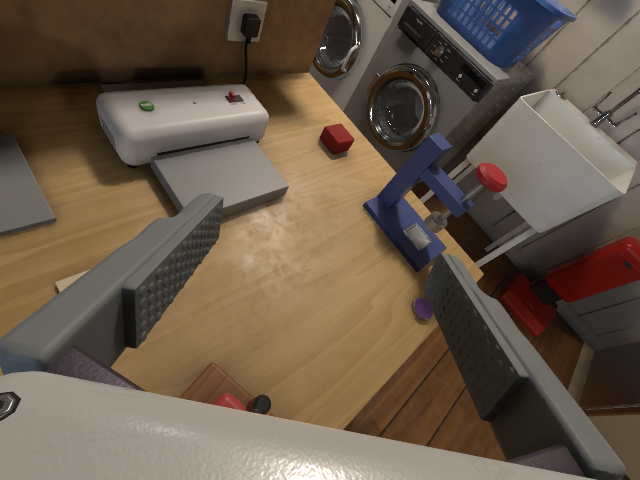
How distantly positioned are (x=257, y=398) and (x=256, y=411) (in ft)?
0.036

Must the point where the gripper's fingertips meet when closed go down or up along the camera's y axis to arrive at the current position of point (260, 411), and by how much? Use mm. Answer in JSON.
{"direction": "down", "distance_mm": 161}

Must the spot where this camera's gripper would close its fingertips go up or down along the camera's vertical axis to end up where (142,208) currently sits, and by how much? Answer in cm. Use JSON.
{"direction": "up", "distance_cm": 5.3}

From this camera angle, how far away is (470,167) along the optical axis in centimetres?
195.2

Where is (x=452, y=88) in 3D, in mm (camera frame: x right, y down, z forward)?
(651, -744, 1479)

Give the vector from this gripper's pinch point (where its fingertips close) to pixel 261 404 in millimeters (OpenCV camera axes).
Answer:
(-61, 156, 144)

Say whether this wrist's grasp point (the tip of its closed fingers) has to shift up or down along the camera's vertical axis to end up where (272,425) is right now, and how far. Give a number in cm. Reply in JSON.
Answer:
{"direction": "down", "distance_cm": 2.4}

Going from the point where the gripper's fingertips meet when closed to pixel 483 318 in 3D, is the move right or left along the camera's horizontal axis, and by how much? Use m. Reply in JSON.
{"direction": "right", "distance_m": 0.052}

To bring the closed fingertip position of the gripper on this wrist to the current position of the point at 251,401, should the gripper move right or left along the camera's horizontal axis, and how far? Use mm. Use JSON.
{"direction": "left", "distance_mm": 73}

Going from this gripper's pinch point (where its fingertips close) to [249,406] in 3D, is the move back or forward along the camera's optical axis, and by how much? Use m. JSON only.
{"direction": "forward", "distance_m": 0.157}

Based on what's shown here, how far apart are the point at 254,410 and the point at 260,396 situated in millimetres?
13

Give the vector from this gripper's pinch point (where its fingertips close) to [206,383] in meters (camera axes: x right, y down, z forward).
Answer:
(-0.143, 0.172, 0.221)

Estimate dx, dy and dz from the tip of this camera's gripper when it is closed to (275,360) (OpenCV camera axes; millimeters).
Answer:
(-70, 174, 295)

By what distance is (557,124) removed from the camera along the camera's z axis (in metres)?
1.588

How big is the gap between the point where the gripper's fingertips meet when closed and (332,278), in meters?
0.415

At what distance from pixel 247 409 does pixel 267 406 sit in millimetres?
34

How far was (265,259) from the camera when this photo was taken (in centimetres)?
52.1

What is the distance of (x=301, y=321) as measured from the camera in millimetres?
488

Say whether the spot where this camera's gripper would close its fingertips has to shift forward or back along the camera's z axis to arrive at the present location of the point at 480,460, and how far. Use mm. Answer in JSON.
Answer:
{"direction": "back", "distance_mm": 98}

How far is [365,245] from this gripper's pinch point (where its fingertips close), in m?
0.492
